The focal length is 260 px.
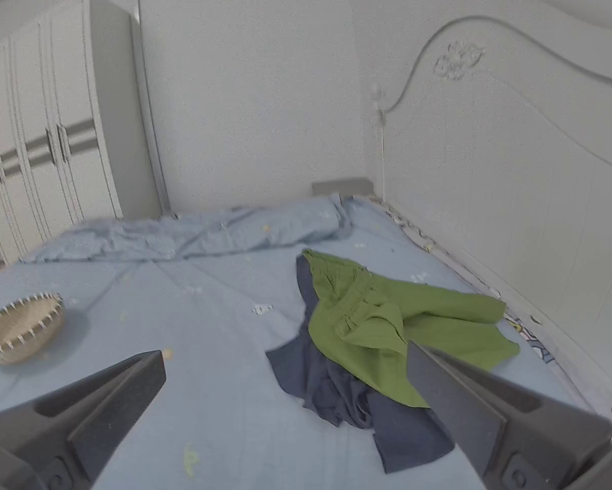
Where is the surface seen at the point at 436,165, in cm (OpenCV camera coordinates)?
(41.6, -24.3, 76.3)

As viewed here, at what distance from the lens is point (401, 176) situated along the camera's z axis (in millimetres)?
1059

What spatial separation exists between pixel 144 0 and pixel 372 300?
2366 millimetres

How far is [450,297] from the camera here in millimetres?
453

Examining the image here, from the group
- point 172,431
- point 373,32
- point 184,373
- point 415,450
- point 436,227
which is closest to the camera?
point 415,450

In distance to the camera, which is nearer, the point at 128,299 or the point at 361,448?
the point at 361,448

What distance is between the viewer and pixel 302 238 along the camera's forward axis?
2.999 feet

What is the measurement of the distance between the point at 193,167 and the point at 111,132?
63.8 centimetres

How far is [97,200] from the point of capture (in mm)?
1314

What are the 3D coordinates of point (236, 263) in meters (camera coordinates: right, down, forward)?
(-0.224, 0.062, 0.825)

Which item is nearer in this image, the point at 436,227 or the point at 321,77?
the point at 436,227

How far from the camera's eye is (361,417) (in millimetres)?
327

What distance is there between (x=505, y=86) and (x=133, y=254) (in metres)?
1.237

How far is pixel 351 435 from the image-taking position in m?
0.323

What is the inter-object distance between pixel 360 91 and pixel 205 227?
144.3 cm

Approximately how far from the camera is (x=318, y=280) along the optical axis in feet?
1.999

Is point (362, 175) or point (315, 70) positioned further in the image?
point (362, 175)

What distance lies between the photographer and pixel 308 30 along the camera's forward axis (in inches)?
56.86

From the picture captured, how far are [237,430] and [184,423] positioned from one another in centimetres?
8.5

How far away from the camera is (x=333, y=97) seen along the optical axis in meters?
1.657

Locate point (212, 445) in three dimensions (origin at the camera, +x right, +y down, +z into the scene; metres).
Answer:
(-0.124, 0.286, 0.306)

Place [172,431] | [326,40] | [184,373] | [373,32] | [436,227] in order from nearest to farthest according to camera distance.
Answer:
[172,431] → [184,373] → [436,227] → [373,32] → [326,40]

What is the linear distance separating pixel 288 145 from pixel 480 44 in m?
1.463
